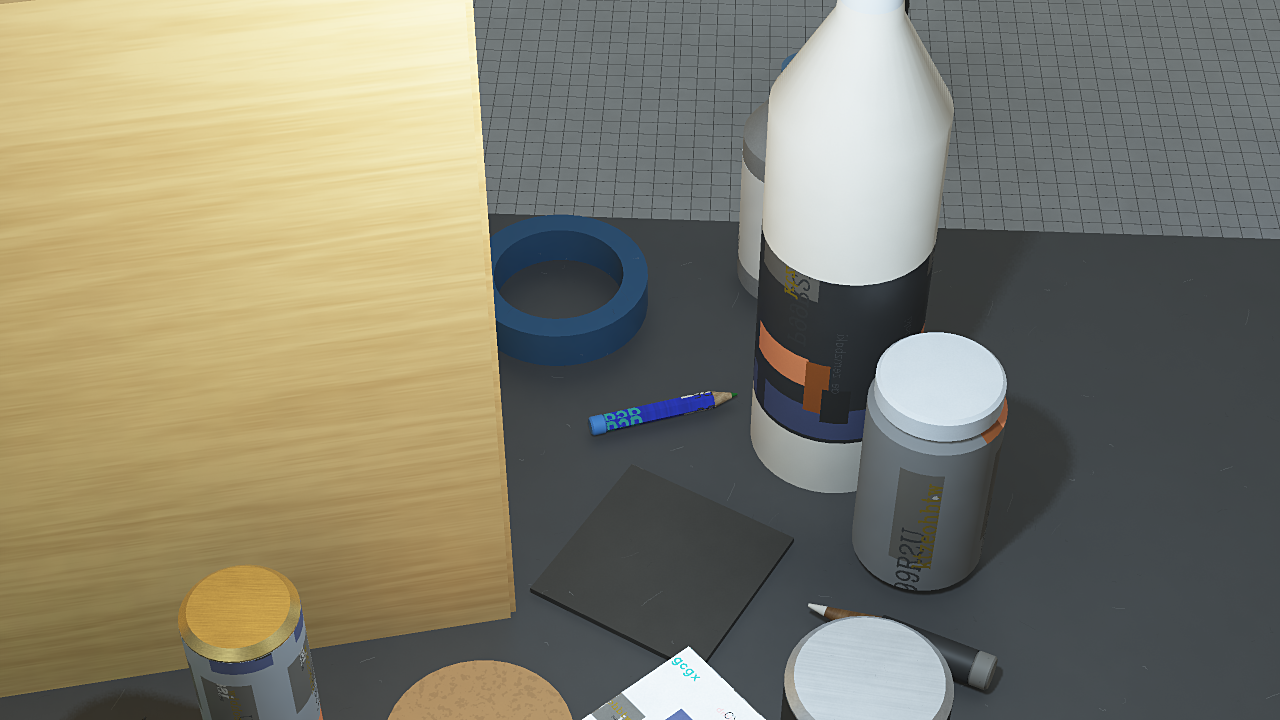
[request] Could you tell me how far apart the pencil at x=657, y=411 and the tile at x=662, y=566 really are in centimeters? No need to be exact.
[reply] My estimate is 11 cm.
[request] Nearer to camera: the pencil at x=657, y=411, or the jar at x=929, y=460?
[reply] It's the jar.
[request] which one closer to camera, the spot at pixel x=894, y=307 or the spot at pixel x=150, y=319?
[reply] The spot at pixel x=150, y=319 sits closer.
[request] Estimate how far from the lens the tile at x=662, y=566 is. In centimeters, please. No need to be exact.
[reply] About 107 cm.
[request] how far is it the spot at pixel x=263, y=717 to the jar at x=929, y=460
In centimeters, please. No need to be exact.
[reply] About 33 cm, straight-line.
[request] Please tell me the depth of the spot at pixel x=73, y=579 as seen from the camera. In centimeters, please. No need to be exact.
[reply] Its depth is about 96 cm.
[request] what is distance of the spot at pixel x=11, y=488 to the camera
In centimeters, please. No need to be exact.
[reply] Depth: 91 cm.
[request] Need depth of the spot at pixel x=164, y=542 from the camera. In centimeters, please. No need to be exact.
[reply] Estimated at 96 cm.
